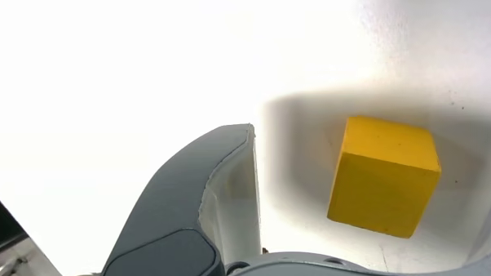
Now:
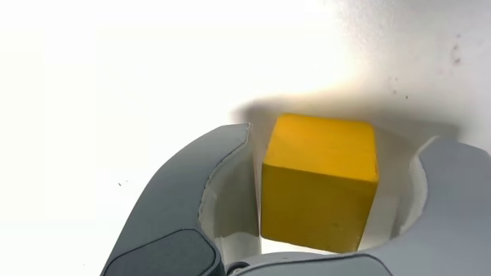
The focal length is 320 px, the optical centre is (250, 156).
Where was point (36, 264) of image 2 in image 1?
[83, 243]
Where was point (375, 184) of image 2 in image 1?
[437, 175]
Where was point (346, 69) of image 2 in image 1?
[412, 80]
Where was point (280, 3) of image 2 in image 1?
[364, 23]
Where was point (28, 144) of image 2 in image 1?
[108, 129]
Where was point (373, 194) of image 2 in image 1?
[435, 183]
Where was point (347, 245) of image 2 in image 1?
[404, 229]
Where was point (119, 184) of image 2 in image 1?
hidden
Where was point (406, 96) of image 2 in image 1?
[462, 107]
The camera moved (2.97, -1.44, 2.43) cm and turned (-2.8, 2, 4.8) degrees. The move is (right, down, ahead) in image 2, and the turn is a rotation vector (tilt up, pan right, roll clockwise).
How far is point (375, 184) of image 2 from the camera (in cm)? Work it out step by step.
Same point in image 1: (437, 175)
Lens distortion: small
Corrected for the turn = (437, 175) rotated by (2.8, -2, -4.8) degrees = (422, 144)
Disparity in x = 422 − 375 = 47 px
Pixels from centre = 422 − 250 = 172 px
Depth = (focal length × move right − pixels from centre × move ahead) ÷ disparity = (320 × 2.97 − 172 × 2.43) ÷ 47 = (950.4 − 417.96) ÷ 47 = 532.44 ÷ 47 = 11.3 cm
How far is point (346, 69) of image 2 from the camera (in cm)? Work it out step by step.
Same point in image 1: (412, 80)
Lens distortion: small
Corrected for the turn = (412, 80) rotated by (2.8, -2, -4.8) degrees = (393, 52)
Disparity in x = 393 − 346 = 47 px
Pixels from centre = 393 − 250 = 143 px
Depth = (focal length × move right − pixels from centre × move ahead) ÷ disparity = (320 × 2.97 − 143 × 2.43) ÷ 47 = (950.4 − 347.49) ÷ 47 = 602.91 ÷ 47 = 12.8 cm
